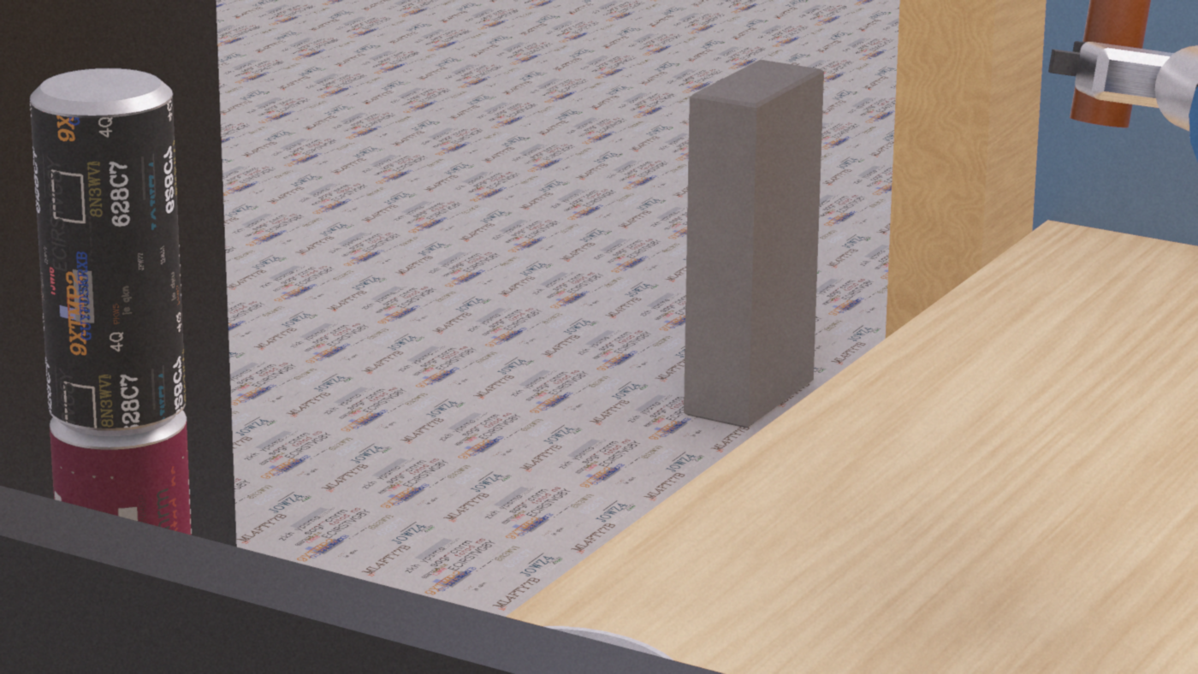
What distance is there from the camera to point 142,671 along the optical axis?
0.628 metres

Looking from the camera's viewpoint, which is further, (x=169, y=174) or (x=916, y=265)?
(x=916, y=265)

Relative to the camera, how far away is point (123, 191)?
1153 millimetres

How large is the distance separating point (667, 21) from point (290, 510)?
7.264ft

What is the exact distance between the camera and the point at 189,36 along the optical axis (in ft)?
9.646

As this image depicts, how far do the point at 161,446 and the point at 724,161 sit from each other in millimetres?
2491

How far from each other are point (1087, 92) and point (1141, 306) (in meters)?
0.603

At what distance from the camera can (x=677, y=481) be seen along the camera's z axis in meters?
3.608

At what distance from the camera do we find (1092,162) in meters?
2.289

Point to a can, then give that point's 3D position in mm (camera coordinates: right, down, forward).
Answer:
(109, 251), at (-184, -32, 1160)

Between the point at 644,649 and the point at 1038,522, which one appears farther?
the point at 1038,522

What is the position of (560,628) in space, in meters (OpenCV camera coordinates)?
(-0.019, 0.147, 1.561)

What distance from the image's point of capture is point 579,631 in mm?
1560

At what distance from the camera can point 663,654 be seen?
1.534 meters

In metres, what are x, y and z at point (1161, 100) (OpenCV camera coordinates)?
(0.280, -0.118, 1.540)

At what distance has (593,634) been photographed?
1558 mm

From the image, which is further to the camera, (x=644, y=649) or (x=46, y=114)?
(x=644, y=649)

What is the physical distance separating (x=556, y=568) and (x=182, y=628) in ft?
9.093
